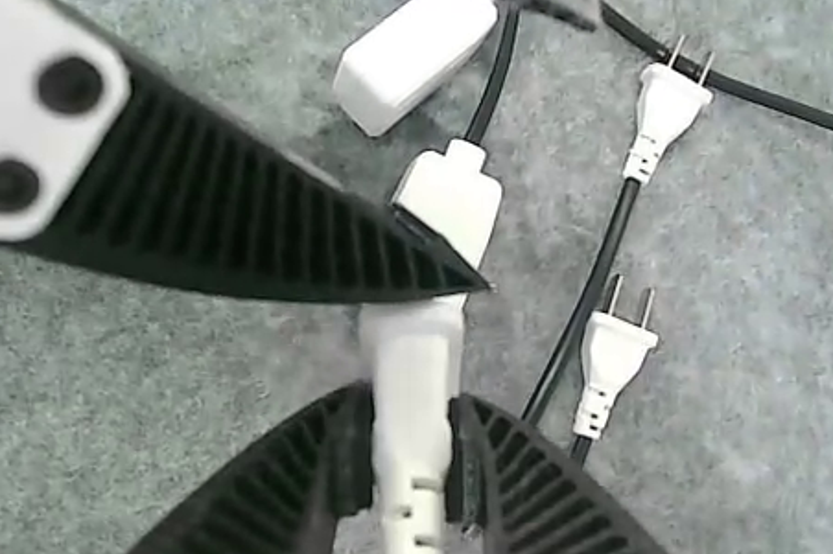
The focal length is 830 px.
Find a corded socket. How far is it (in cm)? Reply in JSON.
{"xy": [452, 199], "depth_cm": 23.9}
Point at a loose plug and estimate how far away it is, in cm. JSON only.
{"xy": [666, 105], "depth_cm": 28.0}
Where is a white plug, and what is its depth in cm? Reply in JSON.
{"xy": [411, 356], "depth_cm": 11.1}
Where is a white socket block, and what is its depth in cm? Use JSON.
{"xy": [415, 54], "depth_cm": 23.3}
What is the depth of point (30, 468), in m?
0.222
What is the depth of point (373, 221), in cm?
10.0
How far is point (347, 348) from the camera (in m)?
0.249
